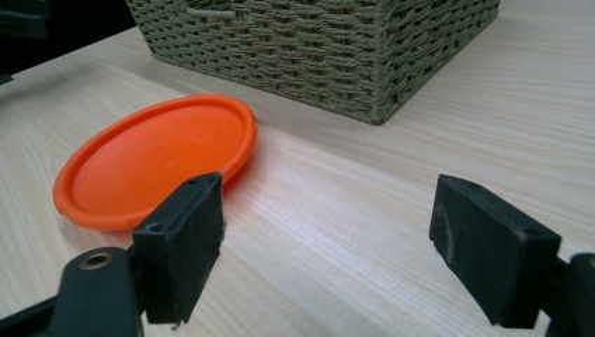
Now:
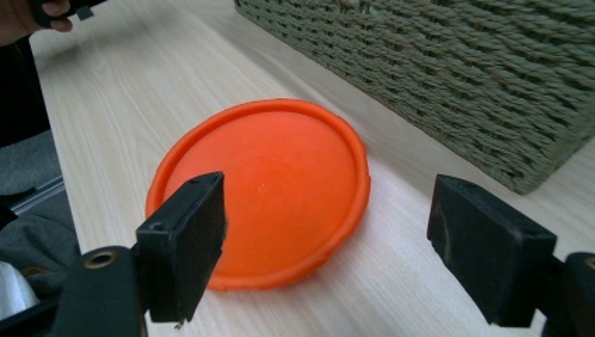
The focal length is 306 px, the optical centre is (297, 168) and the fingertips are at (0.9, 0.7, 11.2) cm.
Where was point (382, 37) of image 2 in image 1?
[256, 34]
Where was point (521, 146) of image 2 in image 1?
[361, 82]
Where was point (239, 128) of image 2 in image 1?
[149, 125]
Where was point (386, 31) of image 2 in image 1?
[257, 29]
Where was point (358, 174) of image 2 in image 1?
[248, 134]
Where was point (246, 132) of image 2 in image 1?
[155, 128]
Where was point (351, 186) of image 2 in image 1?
[243, 143]
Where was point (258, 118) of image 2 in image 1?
[167, 115]
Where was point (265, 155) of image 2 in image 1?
[174, 140]
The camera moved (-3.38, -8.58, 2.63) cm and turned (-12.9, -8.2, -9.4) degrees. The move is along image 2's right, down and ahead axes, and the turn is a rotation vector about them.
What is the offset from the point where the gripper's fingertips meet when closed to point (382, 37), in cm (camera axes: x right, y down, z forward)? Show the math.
Same point in image 1: (256, 34)
Lens distortion: small
With the camera's turn undone = (256, 34) rotated by (12.9, 8.2, 9.4) degrees = (329, -60)
Parallax in y = -60 - 37 = -97 px
Pixels from centre = -60 - 168 = -228 px
Depth = (focal length * move down - pixels from centre * move ahead) / parallax = (306 * (-8.58) - (-228) * 2.63) / (-97) = (-2625.48 - (-599.64)) / (-97) = -2025.84 / (-97) = 20.9 cm
Right of the camera = (x - centre x) * depth / focal length = (382 - 297) * 20.9 / 306 = 5.8 cm
Down from the camera = (y - centre y) * depth / focal length = (37 - 168) * 20.9 / 306 = -8.9 cm
Offset = (right, down, depth) - fingertips = (5.8, -8.9, 20.9) - (0.9, 0.7, 11.2) = (4.9, -9.6, 9.7) cm
Between the fingers? no
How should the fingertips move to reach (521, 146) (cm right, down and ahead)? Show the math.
Same point in image 1: (361, 82)
Lens distortion: small
With the camera's turn undone = (361, 82) rotated by (12.9, 8.2, 9.4) degrees = (439, 13)
Parallax in y = 13 - 146 = -133 px
Pixels from centre = 13 - 168 = -155 px
Depth = (focal length * move down - pixels from centre * move ahead) / parallax = (306 * (-8.58) - (-155) * 2.63) / (-133) = (-2625.48 - (-407.65)) / (-133) = -2217.83 / (-133) = 16.7 cm
Right of the camera: about 12.4 cm
Down from the camera: about -1.2 cm
Offset = (right, down, depth) - fingertips = (12.4, -1.2, 16.7) - (0.9, 0.7, 11.2) = (11.5, -1.9, 5.5) cm
Between the fingers? no
